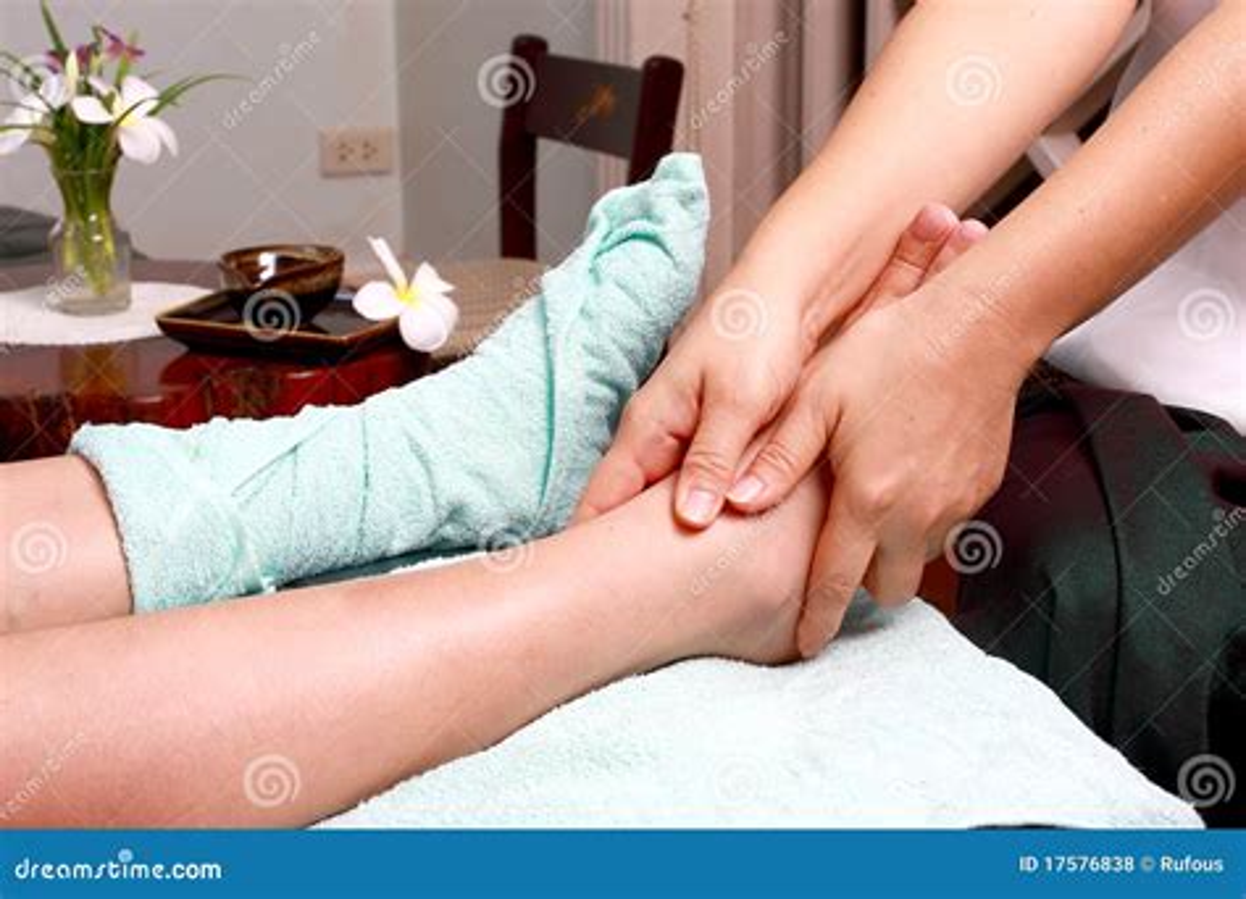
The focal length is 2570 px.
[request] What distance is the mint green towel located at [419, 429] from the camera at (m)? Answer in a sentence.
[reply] The mint green towel located at [419, 429] appears at a camera distance of 1.56 m.
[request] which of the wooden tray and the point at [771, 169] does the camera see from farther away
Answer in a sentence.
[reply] From the camera's viewpoint, the farther of the wooden tray and the point at [771, 169] is the point at [771, 169].
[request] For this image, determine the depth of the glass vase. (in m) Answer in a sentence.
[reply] Judging by eye, the glass vase is 2.19 m from the camera.
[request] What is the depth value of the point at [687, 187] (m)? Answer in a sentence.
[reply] The camera sees the point at [687, 187] at a depth of 1.62 m.
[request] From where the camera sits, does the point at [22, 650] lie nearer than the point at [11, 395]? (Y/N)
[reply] Y
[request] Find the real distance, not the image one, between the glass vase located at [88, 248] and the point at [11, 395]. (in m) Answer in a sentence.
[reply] The straight-line distance between the glass vase located at [88, 248] and the point at [11, 395] is 0.29 m.
